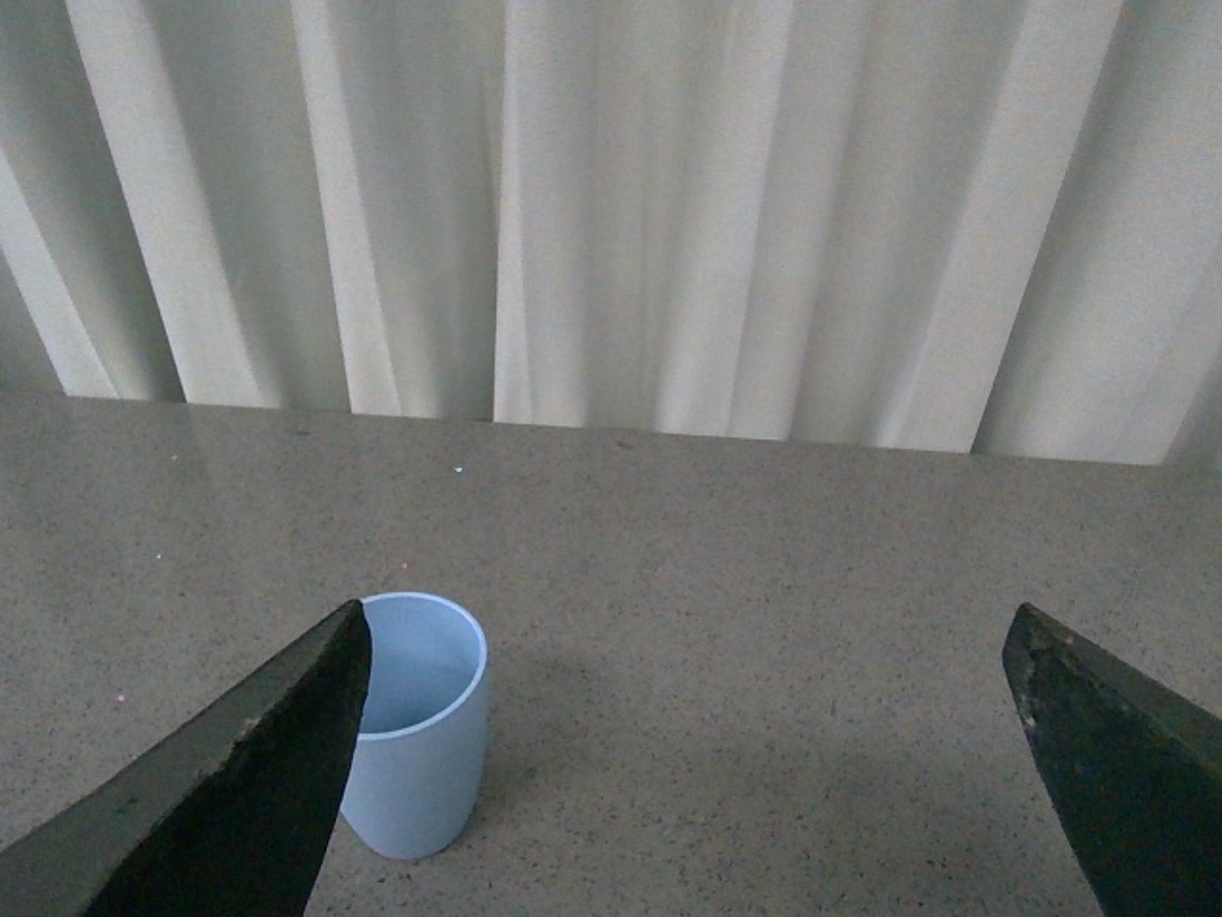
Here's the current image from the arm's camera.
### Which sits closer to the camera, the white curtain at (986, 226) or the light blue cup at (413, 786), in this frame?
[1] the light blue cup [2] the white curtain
[1] the light blue cup

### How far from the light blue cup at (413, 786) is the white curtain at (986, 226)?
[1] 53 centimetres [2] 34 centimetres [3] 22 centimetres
[1] 53 centimetres

